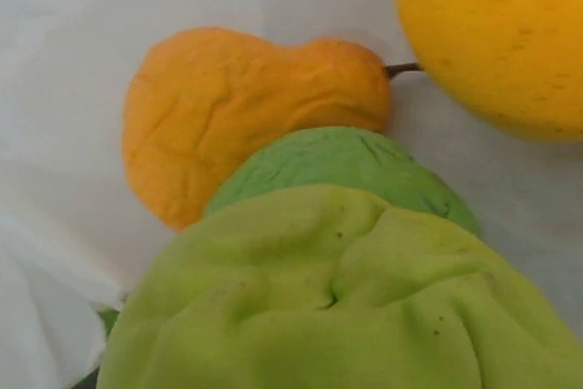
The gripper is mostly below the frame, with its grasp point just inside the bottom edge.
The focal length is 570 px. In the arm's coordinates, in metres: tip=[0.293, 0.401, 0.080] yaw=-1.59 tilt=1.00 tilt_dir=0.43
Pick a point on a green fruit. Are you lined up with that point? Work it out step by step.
Green fruit: pixel (341, 376)
Where the gripper would land if lowered straight down: (343, 373)
Gap right in the picture ≈ 0.019 m
Gap up in the picture ≈ -0.003 m
Picture right, in the arm's axes = (cos(yaw), sin(yaw)) = (cos(-1.59), sin(-1.59)) = (-0.019, -1.000)
Picture up, in the arm's axes = (-sin(yaw), cos(yaw)) = (1.000, -0.019)
Move = gap right × picture right + gap up × picture up = 0.019 × (-0.019, -1.000) + (-0.003) × (1.000, -0.019) = (-0.003, -0.019) m
New position = tip + move = (0.293, 0.401) + (-0.003, -0.019) = (0.290, 0.382) m
Length of the move = √((-0.003)² + (-0.019)²) = 0.019 m
Lined up (within 0.02 m)? 0.019 < 0.02, so yes
